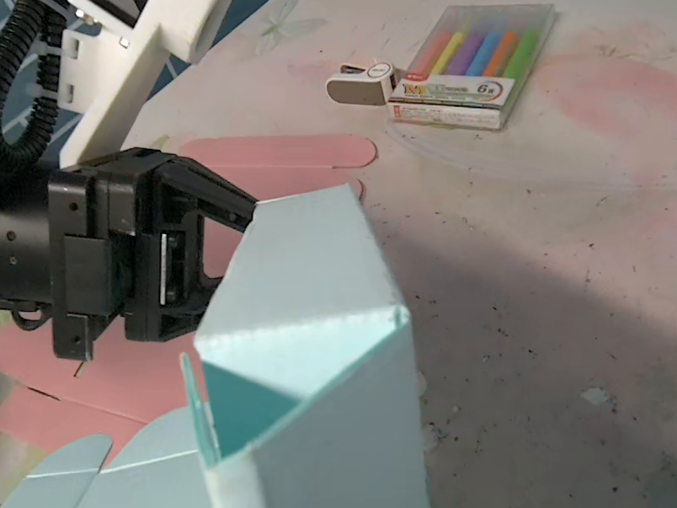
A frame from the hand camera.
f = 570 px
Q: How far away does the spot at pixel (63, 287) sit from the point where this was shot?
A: Maybe 19.9 centimeters.
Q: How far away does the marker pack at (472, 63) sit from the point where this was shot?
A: Maybe 51.0 centimeters.
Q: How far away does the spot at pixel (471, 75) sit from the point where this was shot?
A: Maybe 49.5 centimeters.
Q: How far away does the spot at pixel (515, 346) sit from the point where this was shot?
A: Maybe 35.1 centimeters.
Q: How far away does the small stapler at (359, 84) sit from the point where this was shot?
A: Maybe 52.9 centimeters.
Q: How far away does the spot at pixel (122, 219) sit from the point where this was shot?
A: Maybe 19.8 centimeters.
